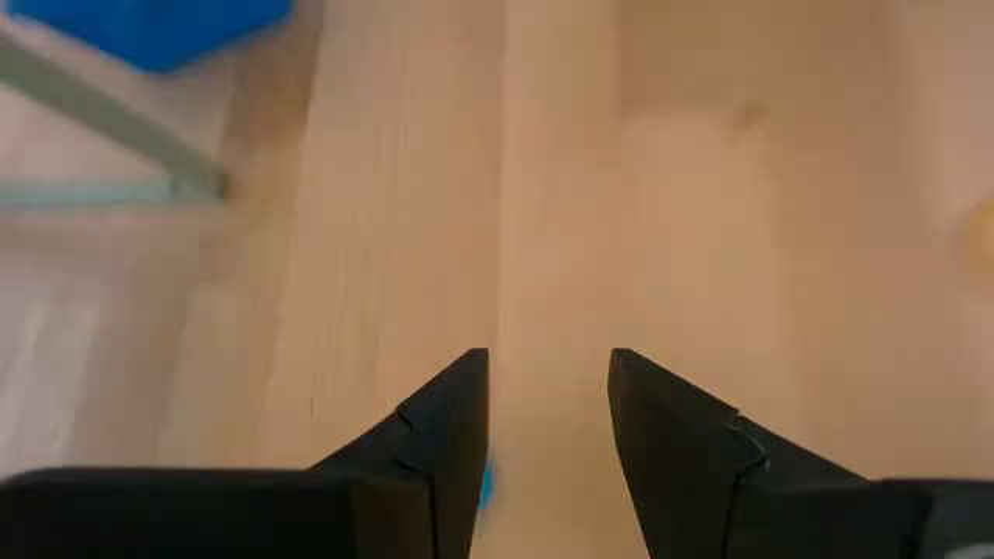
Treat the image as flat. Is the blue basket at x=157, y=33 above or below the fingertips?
above

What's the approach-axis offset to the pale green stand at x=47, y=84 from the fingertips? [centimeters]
7.5 centimeters

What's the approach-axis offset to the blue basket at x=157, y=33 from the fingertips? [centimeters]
17.3 centimeters

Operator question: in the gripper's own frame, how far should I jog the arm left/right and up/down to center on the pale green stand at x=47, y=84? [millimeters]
left 156 millimeters, up 61 millimeters

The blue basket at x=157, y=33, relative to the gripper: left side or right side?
left

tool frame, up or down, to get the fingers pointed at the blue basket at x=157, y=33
up

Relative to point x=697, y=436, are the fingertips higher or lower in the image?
higher

